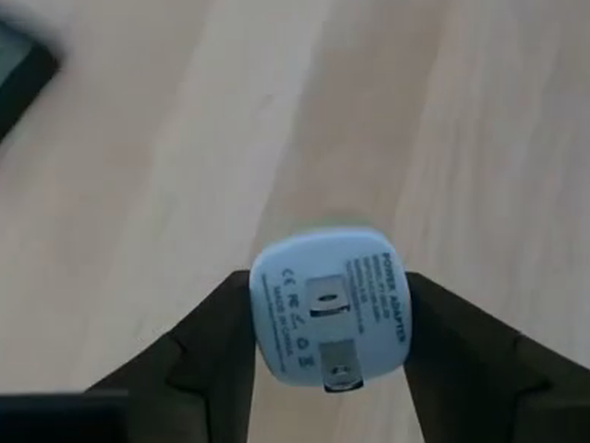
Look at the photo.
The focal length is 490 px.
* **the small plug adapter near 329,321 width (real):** 1.1in
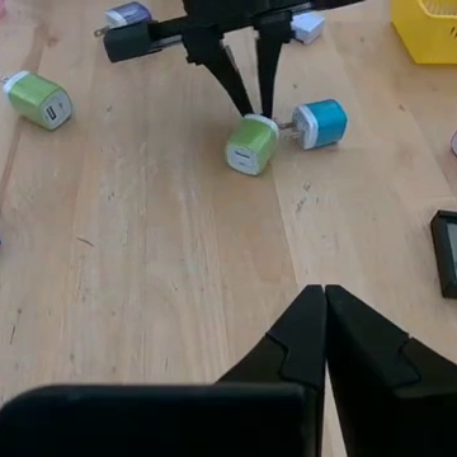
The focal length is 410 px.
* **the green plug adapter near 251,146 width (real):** 1.2in
